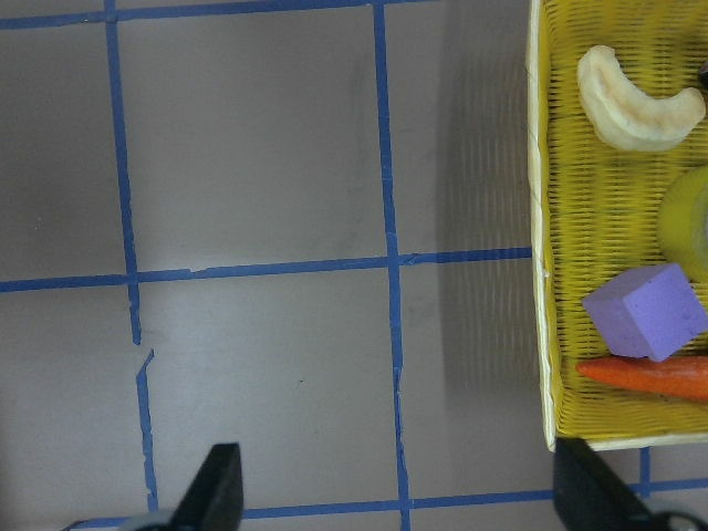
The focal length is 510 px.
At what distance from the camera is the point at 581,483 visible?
0.422ft

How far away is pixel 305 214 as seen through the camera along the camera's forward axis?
1.552 ft

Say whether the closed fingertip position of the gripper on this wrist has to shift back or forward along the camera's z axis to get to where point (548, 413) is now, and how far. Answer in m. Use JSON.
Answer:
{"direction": "forward", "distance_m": 0.252}

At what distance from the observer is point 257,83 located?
464 millimetres

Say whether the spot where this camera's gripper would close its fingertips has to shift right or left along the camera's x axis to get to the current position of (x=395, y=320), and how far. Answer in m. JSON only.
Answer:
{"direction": "right", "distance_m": 0.025}

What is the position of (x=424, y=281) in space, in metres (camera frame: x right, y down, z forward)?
(0.064, 0.013, 0.479)

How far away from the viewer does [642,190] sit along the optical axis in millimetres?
469

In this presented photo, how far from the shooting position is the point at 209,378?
19.07 inches

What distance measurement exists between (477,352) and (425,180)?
168mm

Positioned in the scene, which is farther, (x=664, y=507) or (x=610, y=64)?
(x=664, y=507)

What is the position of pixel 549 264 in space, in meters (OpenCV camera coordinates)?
(0.163, -0.002, 0.432)

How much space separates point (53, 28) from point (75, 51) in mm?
28

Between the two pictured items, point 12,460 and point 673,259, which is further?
point 12,460

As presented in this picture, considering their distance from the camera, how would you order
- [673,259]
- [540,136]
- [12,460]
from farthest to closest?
[12,460], [673,259], [540,136]

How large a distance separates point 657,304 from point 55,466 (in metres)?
0.558

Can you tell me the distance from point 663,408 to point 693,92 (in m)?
0.279

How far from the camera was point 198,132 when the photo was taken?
1.530 feet

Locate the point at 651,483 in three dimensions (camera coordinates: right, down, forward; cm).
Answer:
(28.6, 21.0, 49.5)

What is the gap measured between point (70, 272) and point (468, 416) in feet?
1.303

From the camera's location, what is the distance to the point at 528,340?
0.484 meters

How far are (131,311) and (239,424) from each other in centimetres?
14.7

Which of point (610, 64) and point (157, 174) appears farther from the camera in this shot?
point (157, 174)

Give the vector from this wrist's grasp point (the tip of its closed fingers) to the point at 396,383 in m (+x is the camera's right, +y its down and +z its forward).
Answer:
(0.027, 0.052, 0.325)

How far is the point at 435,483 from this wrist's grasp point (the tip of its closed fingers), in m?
0.371

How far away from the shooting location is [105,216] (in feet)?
1.549

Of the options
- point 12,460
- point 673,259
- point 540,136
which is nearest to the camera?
point 540,136

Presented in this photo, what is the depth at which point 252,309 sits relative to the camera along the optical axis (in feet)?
1.573
